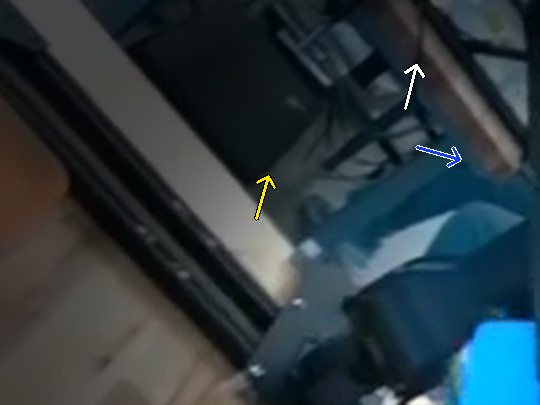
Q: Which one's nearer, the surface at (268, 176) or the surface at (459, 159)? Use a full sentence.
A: Weighing the surface at (268, 176) against the surface at (459, 159) for camera distance, the nearer is the surface at (459, 159).
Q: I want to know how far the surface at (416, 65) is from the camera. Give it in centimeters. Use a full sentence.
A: The surface at (416, 65) appears at a camera distance of 155 cm.
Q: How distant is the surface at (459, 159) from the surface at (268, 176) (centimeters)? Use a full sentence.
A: The segment joining the surface at (268, 176) and the surface at (459, 159) has a length of 80 cm.
